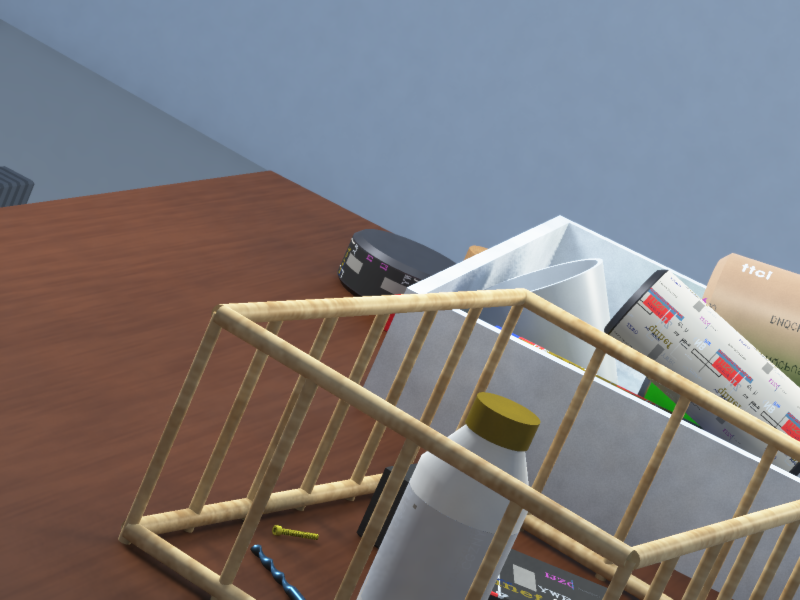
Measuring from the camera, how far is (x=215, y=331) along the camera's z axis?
1.115 m

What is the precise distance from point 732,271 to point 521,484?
635 millimetres

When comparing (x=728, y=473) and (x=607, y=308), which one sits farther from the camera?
(x=607, y=308)

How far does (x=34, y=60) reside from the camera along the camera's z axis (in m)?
5.822

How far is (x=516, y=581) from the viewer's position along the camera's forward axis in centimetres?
121.6

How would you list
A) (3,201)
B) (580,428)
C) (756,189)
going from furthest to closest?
(756,189) > (3,201) > (580,428)

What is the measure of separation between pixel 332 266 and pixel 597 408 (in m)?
0.363

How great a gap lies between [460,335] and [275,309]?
0.211 metres

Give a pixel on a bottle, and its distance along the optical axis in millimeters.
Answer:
(453,511), 1122 millimeters

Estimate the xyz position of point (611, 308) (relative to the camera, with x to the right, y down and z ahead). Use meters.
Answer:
(0.147, 0.006, 1.825)

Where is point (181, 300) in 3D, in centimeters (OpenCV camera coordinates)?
(-12.7, 0.0, 152.8)

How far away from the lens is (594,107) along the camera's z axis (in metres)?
5.383

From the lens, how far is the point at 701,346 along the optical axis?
1.451 m

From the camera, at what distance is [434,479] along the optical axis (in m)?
1.126

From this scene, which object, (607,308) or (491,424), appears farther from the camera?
(607,308)

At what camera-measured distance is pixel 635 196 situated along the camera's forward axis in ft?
17.535

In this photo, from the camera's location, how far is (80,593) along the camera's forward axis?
106.9 centimetres

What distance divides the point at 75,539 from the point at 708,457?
0.428 meters
